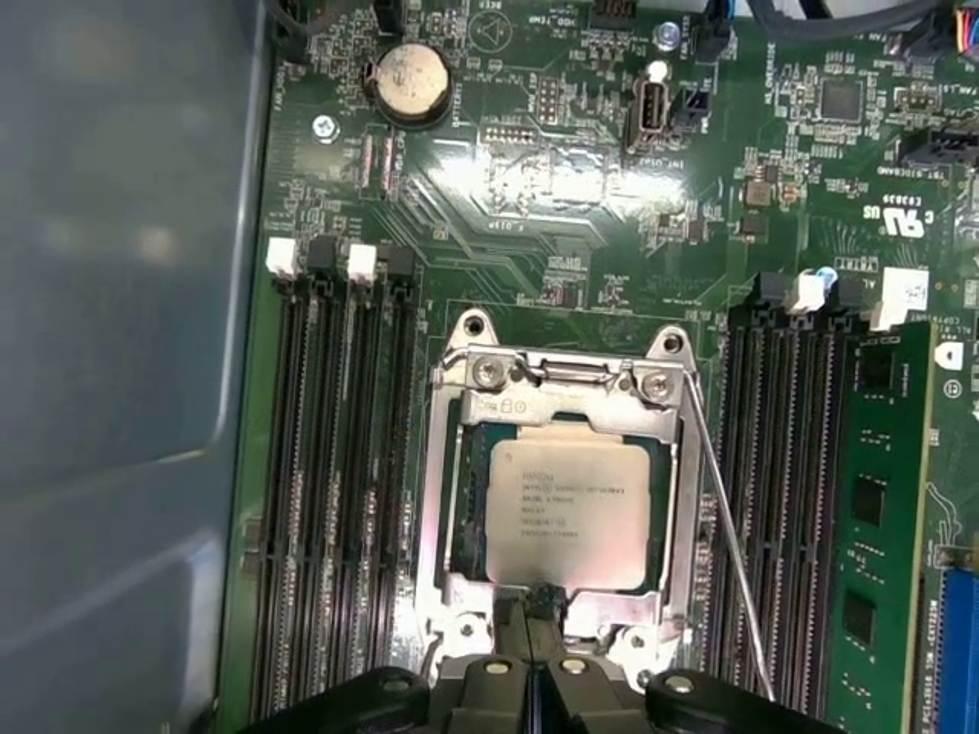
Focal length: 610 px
The real-world width of the cpu is close to 4.3 cm.
The Euclidean distance from the cpu at [565, 509] to the green card at [880, 506] measures 7.8 cm.
Relative to the camera, the cpu sits at a depth of 16.1 cm.
